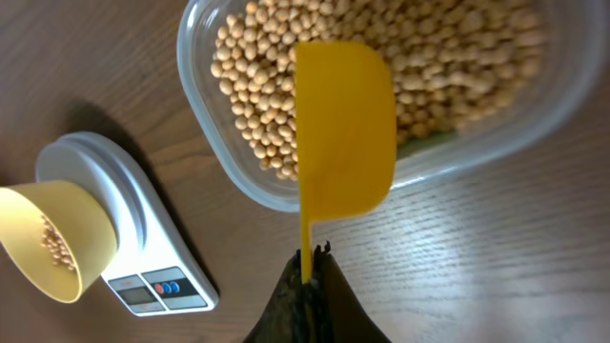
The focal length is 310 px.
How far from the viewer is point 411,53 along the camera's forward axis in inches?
5.48

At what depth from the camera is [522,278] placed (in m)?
0.20

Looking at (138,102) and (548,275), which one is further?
(138,102)

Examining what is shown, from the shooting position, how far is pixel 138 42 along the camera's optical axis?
0.840 feet

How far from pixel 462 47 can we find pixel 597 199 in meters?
0.12

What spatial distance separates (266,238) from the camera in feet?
0.90

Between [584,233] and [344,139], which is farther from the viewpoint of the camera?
[584,233]

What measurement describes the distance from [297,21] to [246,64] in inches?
1.37

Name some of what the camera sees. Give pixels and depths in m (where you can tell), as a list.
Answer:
- clear tub (195,86)
- beans (457,57): 0.135 m
- scale (143,224): 0.296 m
- yellow scoop (345,124): 0.091 m
- bowl (57,229): 0.249 m

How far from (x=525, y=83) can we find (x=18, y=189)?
0.36m

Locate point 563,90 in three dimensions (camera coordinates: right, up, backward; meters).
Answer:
(0.086, 0.026, -0.100)

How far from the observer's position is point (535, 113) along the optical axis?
0.11 m

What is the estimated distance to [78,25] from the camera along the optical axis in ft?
0.91

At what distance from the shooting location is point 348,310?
0.06 metres

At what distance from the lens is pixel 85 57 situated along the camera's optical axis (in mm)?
287

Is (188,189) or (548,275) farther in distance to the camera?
(188,189)

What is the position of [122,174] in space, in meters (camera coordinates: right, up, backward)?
(-0.165, -0.005, -0.282)

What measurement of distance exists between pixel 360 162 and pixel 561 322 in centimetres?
20.6
